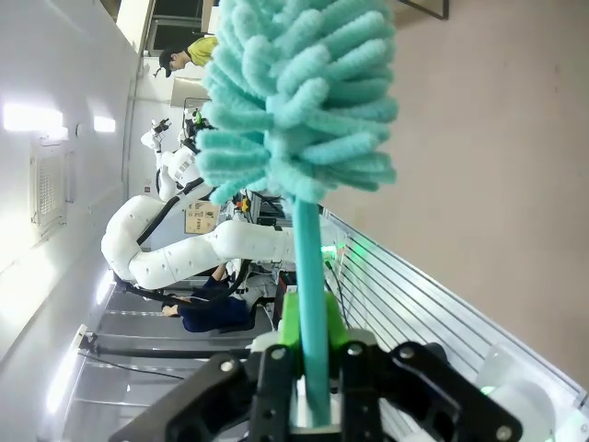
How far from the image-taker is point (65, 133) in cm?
264.3

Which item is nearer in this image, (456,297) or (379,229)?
(456,297)

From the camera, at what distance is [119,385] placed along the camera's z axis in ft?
9.503

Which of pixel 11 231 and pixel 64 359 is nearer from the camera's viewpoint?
pixel 11 231

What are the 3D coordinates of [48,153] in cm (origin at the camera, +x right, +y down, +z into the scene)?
(-219.8, -66.5, 232.3)

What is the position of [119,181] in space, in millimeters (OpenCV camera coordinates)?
(-2921, -766, 4939)

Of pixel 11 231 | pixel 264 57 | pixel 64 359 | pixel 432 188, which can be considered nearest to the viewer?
pixel 264 57

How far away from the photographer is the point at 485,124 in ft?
1.115

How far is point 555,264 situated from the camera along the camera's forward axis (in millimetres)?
249

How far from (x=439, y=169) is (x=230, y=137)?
38.9cm

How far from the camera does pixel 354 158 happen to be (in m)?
0.107

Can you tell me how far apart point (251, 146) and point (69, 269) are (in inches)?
149.36

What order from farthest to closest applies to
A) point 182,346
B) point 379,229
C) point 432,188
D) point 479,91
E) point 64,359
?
1. point 182,346
2. point 64,359
3. point 379,229
4. point 432,188
5. point 479,91

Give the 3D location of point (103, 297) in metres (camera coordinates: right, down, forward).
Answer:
(-2.764, 1.009, 4.162)

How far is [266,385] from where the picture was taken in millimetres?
89

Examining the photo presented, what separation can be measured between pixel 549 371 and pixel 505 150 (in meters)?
0.237

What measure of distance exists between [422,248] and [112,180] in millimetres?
5103

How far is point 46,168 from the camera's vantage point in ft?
7.650

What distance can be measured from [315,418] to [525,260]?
0.971 feet

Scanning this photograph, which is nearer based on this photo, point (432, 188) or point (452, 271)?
point (452, 271)

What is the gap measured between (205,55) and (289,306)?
2.619 meters

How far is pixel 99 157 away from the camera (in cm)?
379.5

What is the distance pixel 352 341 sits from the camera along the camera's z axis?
10.9 centimetres
